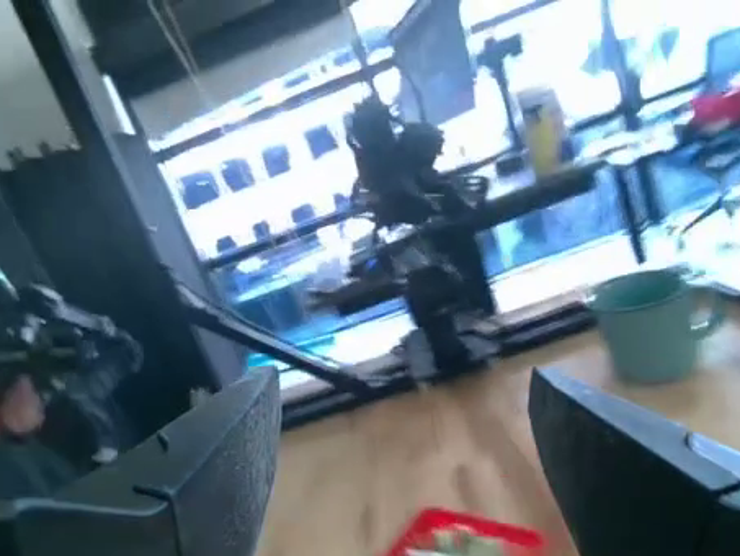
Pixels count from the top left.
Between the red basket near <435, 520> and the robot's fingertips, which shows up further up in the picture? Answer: In the picture, the robot's fingertips appear further up.
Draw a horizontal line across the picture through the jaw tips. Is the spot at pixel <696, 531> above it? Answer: No.
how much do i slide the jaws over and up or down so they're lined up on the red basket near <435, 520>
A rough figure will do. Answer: Translate 50 mm to the right and 266 mm down.
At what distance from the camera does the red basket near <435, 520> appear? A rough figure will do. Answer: Estimated at 432 mm.
